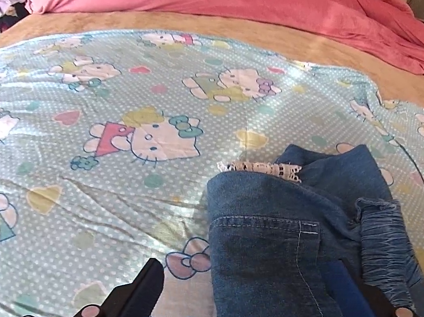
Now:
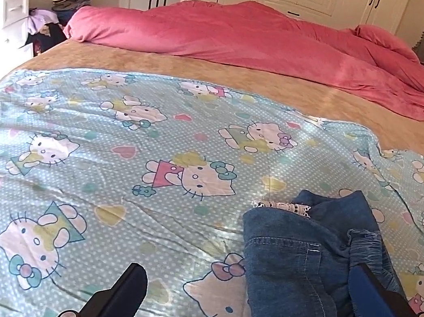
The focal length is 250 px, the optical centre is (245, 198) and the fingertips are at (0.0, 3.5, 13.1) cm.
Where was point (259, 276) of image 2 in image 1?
[229, 277]
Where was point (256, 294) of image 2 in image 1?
[226, 305]
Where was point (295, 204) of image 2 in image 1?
[280, 164]
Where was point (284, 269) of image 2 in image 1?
[267, 261]
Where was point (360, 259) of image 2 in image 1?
[378, 244]
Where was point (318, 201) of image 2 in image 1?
[311, 159]
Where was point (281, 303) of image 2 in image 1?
out of view
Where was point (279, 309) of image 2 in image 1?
out of view
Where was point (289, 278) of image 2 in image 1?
[275, 276]
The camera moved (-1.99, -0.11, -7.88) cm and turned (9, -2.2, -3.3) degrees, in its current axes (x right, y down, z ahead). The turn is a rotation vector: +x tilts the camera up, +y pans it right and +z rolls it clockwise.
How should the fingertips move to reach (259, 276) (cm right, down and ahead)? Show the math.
In image 1: (229, 277)
Lens distortion: small
Corrected for the turn = (229, 277) rotated by (-9, 2.2, 3.3) degrees = (232, 322)
Disparity in y = 322 - 276 = 46 px
Pixels from centre = 322 - 198 = 124 px
Depth = (focal length * move down - pixels from centre * move ahead) / disparity = (250 * (-0.11) - 124 * (-7.88)) / 46 = (-27.5 - (-977.12)) / 46 = 949.62 / 46 = 20.6 cm
Right of the camera: about 1.2 cm
Down from the camera: about 6.7 cm
From the fingertips = (right, down, depth) - fingertips = (1.2, 6.7, 20.6) - (0.0, 3.5, 13.1) = (1.2, 3.2, 7.5) cm
Is that point where the fingertips would close? no
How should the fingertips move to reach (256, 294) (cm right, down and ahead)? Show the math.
In image 1: (226, 305)
Lens distortion: small
Corrected for the turn = (226, 305) rotated by (-9, 2.2, 3.3) degrees = (227, 354)
Disparity in y = 354 - 294 = 60 px
Pixels from centre = 354 - 198 = 156 px
Depth = (focal length * move down - pixels from centre * move ahead) / disparity = (250 * (-0.11) - 156 * (-7.88)) / 60 = (-27.5 - (-1229.28)) / 60 = 1201.78 / 60 = 20.0 cm
Right of the camera: about 0.9 cm
Down from the camera: about 8.1 cm
From the fingertips = (right, down, depth) - fingertips = (0.9, 8.1, 20.0) - (0.0, 3.5, 13.1) = (0.9, 4.6, 6.9) cm
Is that point where the fingertips would close? no
